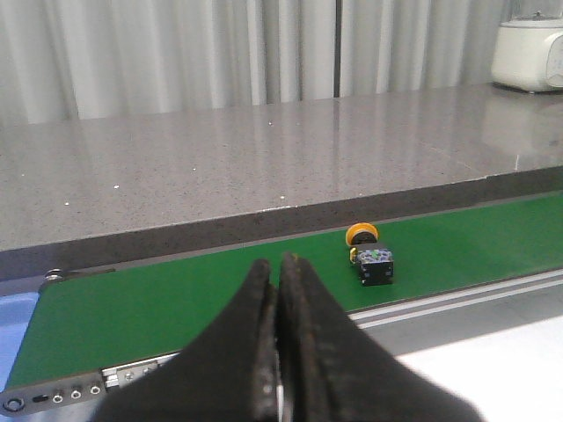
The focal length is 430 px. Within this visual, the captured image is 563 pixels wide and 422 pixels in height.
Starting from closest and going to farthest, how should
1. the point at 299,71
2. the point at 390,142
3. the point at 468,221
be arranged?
the point at 468,221 < the point at 390,142 < the point at 299,71

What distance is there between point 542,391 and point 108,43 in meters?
1.089

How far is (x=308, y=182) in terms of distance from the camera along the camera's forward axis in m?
0.658

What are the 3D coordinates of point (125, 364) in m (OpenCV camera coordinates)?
(-0.134, 0.148, 0.371)

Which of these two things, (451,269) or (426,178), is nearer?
(451,269)

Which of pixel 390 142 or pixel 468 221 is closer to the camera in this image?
pixel 468 221

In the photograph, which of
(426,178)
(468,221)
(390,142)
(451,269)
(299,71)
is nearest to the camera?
(451,269)

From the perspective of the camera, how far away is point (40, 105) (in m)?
1.057

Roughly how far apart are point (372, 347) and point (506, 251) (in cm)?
49.0

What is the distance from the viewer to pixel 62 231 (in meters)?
0.541

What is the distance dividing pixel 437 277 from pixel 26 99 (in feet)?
3.336

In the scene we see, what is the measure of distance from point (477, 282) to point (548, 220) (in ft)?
0.626

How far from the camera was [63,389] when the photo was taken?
35.7 cm

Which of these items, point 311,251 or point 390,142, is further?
point 390,142

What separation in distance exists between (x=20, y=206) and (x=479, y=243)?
24.20 inches

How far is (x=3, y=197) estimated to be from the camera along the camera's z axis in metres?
0.649

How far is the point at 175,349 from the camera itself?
0.382 metres

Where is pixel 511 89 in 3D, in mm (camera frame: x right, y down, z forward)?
(665, -297, 1263)

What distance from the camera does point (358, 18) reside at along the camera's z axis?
1.223 metres

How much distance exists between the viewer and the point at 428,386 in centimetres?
6.3

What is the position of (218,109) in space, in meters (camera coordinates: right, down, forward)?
(-0.173, -0.223, 1.173)

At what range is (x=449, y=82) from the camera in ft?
4.480

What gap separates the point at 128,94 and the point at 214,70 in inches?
9.06
